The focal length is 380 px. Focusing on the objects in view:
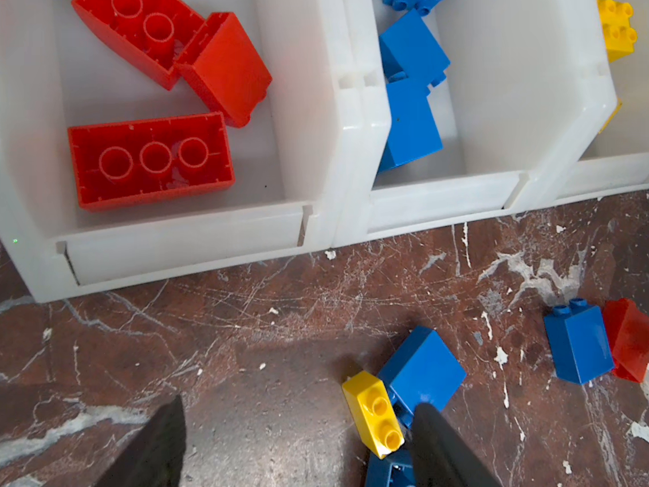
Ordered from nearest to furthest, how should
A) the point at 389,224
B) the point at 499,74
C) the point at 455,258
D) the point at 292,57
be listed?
the point at 292,57 → the point at 389,224 → the point at 499,74 → the point at 455,258

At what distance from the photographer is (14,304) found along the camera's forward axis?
15.8cm

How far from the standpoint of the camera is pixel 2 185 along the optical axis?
10.1 cm

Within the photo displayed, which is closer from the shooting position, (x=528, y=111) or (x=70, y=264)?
(x=70, y=264)

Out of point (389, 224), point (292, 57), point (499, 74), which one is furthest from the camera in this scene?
point (499, 74)

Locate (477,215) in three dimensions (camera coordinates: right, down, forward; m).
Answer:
(0.080, -0.015, 0.210)

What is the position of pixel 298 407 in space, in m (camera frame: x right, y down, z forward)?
(-0.014, 0.077, 0.204)

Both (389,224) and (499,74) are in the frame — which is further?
(499,74)

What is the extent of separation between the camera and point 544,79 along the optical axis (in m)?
0.191

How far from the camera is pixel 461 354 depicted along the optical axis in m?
0.244

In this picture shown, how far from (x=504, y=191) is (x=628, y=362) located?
0.155 metres

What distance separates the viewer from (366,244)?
8.78 inches

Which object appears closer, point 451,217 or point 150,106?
point 150,106

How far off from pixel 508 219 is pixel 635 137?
103mm

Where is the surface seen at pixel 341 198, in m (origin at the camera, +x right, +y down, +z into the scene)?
(0.007, -0.018, 0.158)

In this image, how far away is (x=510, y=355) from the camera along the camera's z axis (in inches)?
10.13

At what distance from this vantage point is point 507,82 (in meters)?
0.209

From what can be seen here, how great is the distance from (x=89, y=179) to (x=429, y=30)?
19.8 centimetres

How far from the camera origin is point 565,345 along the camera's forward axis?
10.20 inches

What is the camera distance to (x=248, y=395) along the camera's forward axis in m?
0.195

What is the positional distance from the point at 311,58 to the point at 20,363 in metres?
0.170

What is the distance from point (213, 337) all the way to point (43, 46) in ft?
0.458

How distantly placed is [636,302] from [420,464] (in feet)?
0.960
